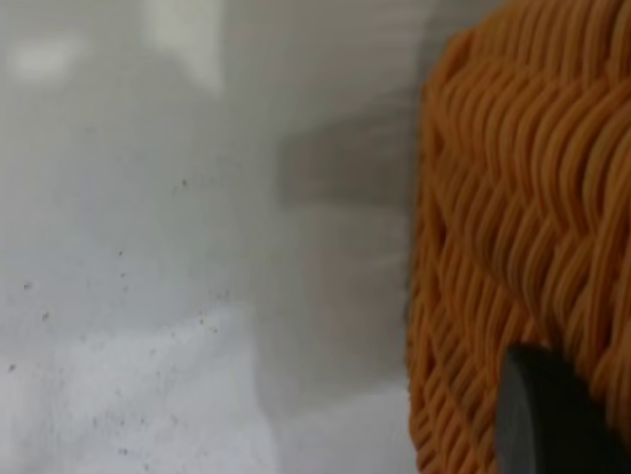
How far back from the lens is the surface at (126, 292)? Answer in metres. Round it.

~0.19 metres

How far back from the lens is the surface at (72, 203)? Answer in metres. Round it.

~0.18 metres

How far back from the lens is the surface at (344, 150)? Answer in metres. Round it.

~0.21 metres

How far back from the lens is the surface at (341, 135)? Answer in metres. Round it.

~0.21 metres

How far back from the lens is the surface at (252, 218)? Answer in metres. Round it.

~0.20 metres

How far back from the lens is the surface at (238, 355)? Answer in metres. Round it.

~0.22 metres

